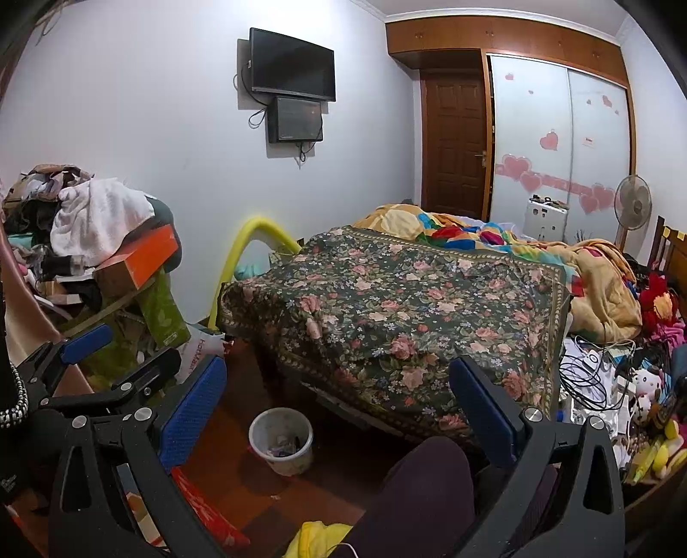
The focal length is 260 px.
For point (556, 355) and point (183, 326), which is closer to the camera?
point (556, 355)

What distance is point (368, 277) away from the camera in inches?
33.99

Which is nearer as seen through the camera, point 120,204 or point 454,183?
point 120,204

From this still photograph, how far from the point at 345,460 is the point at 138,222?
1.006 m

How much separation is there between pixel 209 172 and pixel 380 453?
1.428 m

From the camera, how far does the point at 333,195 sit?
1953 mm

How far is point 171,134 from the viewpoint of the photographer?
2.965ft

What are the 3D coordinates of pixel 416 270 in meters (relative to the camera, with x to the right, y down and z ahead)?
(0.277, -0.047, 0.878)

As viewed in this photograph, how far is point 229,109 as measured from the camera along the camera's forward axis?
3.568ft

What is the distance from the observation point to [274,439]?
2.478 ft

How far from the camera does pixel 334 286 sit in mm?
773

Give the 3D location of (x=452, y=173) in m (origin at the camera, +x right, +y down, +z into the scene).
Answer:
(1.393, -1.309, 2.734)

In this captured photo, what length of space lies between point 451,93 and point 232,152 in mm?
2654

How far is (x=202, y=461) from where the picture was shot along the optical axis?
0.690m

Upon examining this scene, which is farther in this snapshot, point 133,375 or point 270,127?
point 270,127

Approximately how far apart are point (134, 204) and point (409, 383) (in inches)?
35.91

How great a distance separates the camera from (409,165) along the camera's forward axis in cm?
285.6

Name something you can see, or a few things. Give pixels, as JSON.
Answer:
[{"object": "dark-clothed knee", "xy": [425, 484]}]
